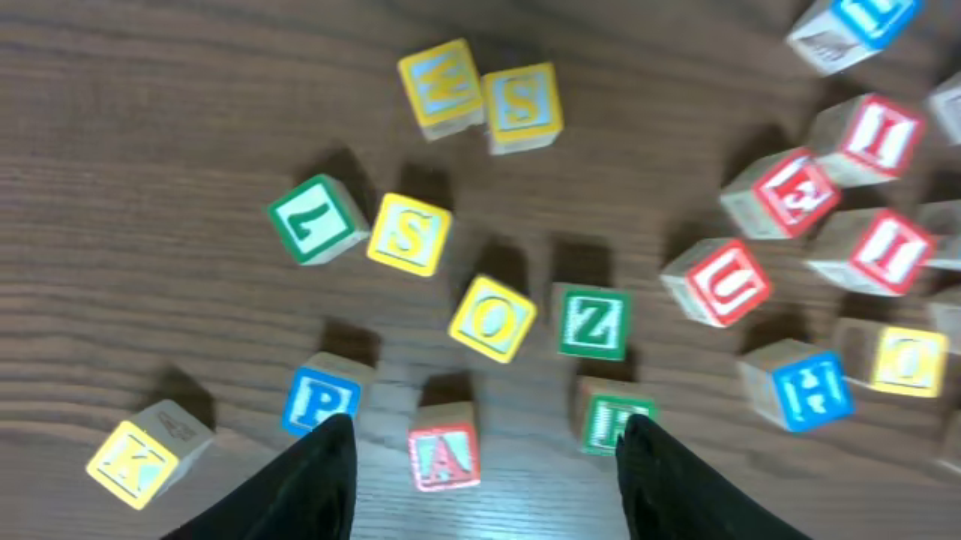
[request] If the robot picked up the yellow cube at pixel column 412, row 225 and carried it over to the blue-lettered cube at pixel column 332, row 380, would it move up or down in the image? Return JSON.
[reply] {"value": "down"}
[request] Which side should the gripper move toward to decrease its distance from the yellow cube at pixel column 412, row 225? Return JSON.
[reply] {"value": "left"}
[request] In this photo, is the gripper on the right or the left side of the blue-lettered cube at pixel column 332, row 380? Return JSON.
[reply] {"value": "right"}
